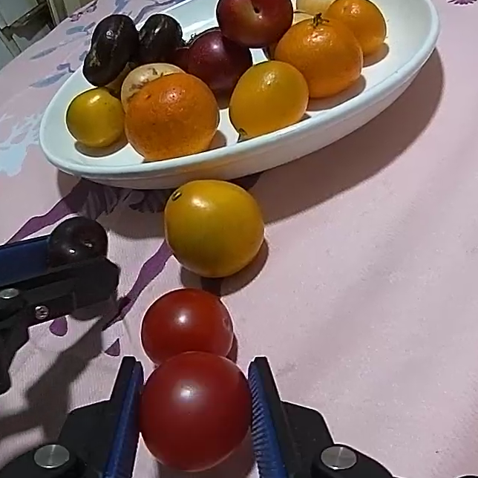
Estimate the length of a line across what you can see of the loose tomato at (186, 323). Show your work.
Real span ~ 3.0 cm
Edges: (141, 329), (230, 319)
Apparent span = sqrt((230 - 141)**2 + (329 - 319)**2) = 90 px
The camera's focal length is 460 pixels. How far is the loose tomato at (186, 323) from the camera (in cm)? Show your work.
Distance from the camera = focal length * real span / apparent span = 460 * 3.0 / 90 = 15.3 cm
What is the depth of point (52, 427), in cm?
16.4
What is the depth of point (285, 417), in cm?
9.2
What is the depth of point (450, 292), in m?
0.14
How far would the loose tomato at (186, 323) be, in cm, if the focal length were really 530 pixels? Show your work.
Distance from the camera = focal length * real span / apparent span = 530 * 3.0 / 90 = 17.7 cm
